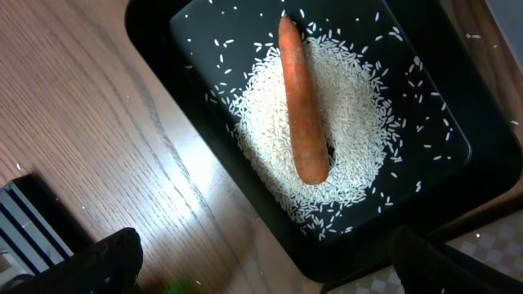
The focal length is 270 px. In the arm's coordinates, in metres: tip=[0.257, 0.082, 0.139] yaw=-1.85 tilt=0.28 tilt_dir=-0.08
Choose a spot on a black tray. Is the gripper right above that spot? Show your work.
Black tray: at (480, 174)
Where the gripper would land: (271, 155)
Error right in the picture ≈ 0.173 m
Error up in the picture ≈ -0.009 m
Picture right, in the arm's axes = (cos(yaw), sin(yaw)) = (cos(-1.85), sin(-1.85)) = (-0.276, -0.961)
Picture up, in the arm's axes = (-sin(yaw), cos(yaw)) = (0.961, -0.276)
Move = error right · picture right + error up · picture up = 0.173 · (-0.276, -0.961) + (-0.009) · (0.961, -0.276) = (-0.056, -0.164) m
Goal = tip + move = (0.257, 0.082) + (-0.056, -0.164) = (0.201, -0.082) m
Distance to move = √((-0.056)² + (-0.164)²) = 0.173 m
Lined up (within 0.02 m)? 0.173 ≥ 0.02, so no
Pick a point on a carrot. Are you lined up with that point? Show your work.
Carrot: at (307, 137)
Where the gripper would land: (271, 155)
Error right in the picture ≈ 0.028 m
Error up in the picture ≈ 0.021 m
Picture right, in the arm's axes = (cos(yaw), sin(yaw)) = (cos(-1.85), sin(-1.85)) = (-0.276, -0.961)
Picture up, in the arm's axes = (-sin(yaw), cos(yaw)) = (0.961, -0.276)
Move = error right · picture right + error up · picture up = 0.028 · (-0.276, -0.961) + 0.021 · (0.961, -0.276) = (0.012, -0.033) m
Goal = tip + move = (0.257, 0.082) + (0.012, -0.033) = (0.269, 0.049) m
Distance to move = √(0.012² + (-0.033)²) = 0.035 m
Lined up (within 0.02 m)? 0.035 ≥ 0.02, so no
